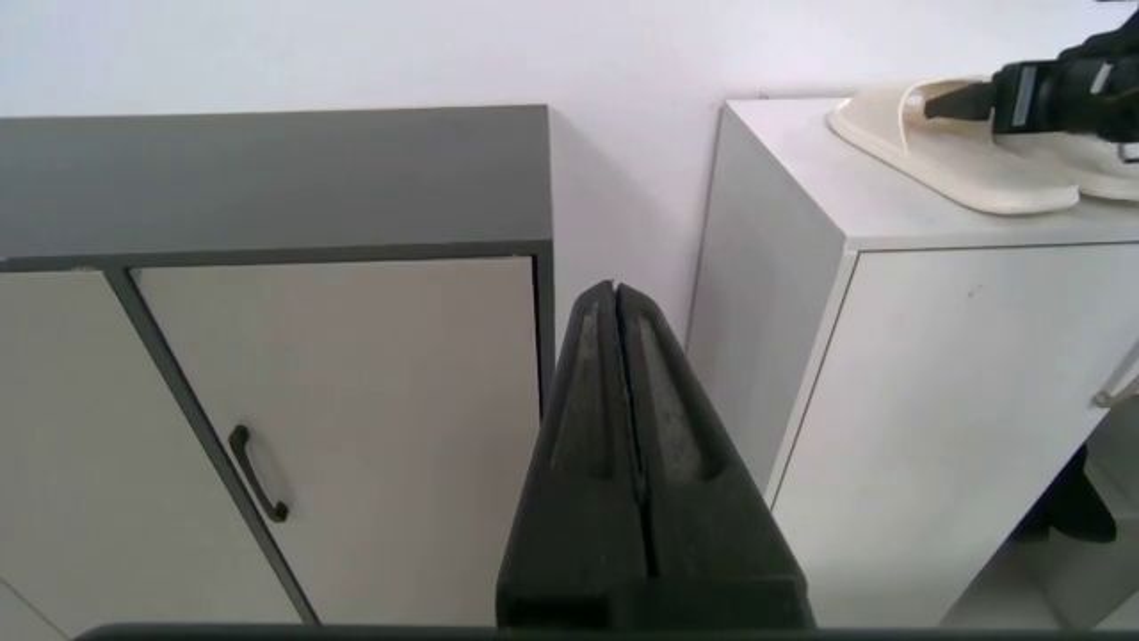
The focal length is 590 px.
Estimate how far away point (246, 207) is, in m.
0.402
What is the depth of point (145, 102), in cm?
56.6
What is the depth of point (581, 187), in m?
0.635
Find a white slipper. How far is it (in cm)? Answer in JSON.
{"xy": [938, 150], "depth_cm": 44.0}
